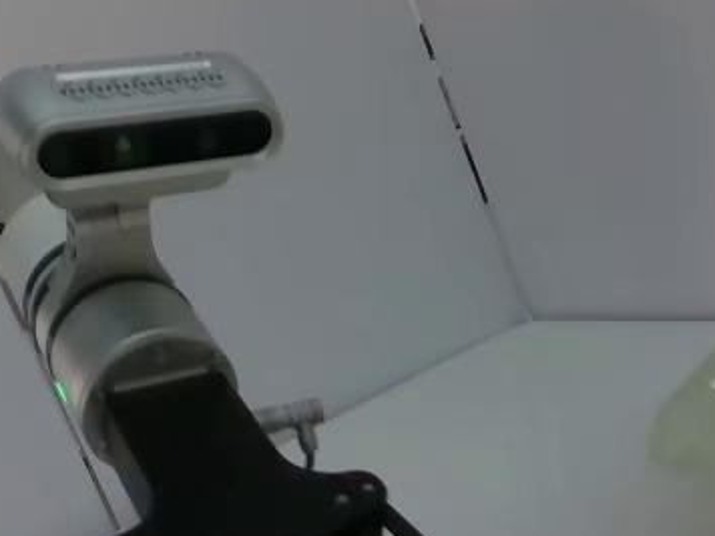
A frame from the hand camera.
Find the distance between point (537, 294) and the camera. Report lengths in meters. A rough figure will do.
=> 1.04
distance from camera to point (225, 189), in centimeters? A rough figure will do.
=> 98
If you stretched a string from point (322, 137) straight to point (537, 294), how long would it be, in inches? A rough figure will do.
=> 9
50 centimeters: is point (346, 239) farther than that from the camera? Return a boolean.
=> true
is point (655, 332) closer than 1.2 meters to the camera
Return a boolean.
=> true
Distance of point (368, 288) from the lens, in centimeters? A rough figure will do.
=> 103
